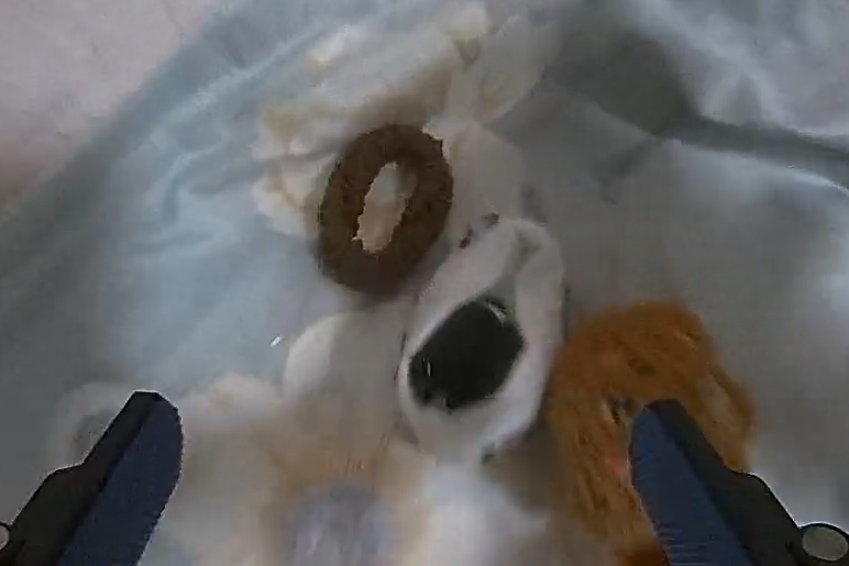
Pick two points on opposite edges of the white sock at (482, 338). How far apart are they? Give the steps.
True size: about 3.6 cm
Edges: (410, 316), (551, 359)
Apparent size = sqrt((551 - 410)^2 + (359 - 316)^2) = 147 px
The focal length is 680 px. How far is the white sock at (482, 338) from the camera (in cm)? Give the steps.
Depth = focal length * true size / apparent size = 680 * 3.6 / 147 = 16.7 cm
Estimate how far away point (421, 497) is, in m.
0.152
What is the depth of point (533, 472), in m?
0.150
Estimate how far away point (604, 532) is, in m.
0.139
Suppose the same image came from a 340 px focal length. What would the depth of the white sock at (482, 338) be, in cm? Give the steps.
Depth = focal length * true size / apparent size = 340 * 3.6 / 147 = 8.3 cm
